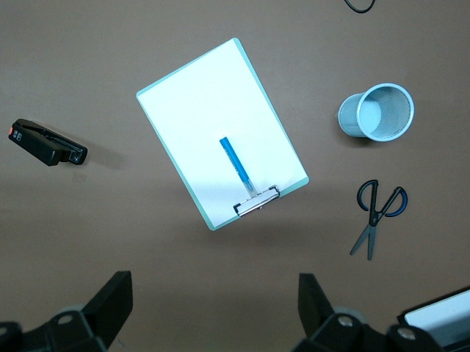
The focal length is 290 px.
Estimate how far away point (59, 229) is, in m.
0.589
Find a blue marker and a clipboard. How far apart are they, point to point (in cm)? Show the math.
Blue marker: at (225, 144), depth ≈ 54.4 cm
Clipboard: at (213, 100), depth ≈ 54.3 cm
Gap across the image ≈ 8.8 cm
Depth gap = 54.4 − 54.3 = 0.1 cm
Distance = √(gap across the image² + depth gap²) = √(8.8² + 0.1²) = 8.8 cm
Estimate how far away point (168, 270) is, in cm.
59.3
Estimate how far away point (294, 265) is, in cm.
58.2
